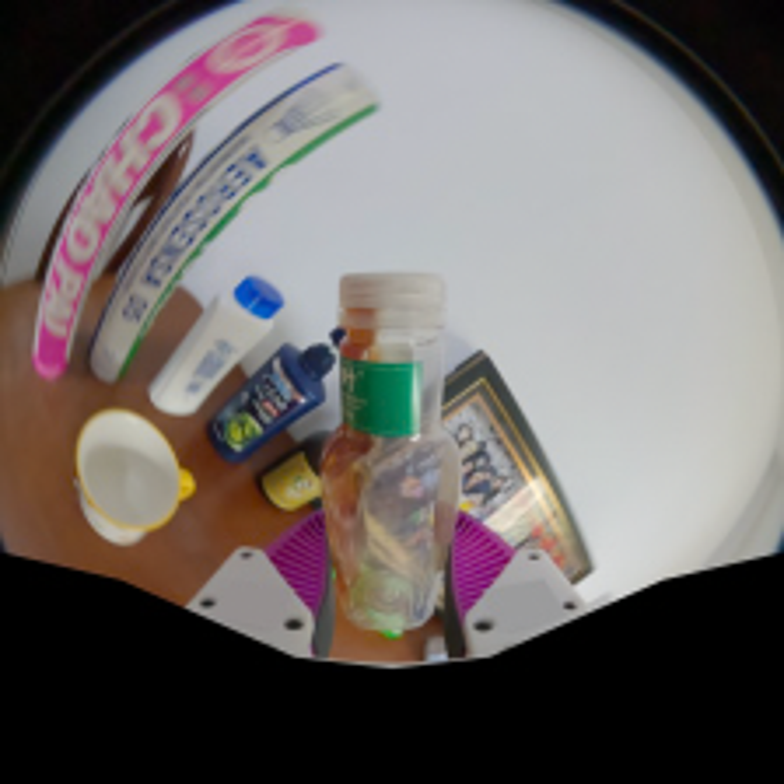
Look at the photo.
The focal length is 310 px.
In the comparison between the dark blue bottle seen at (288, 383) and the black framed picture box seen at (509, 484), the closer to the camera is the dark blue bottle.
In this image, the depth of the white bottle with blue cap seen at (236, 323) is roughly 260 mm.
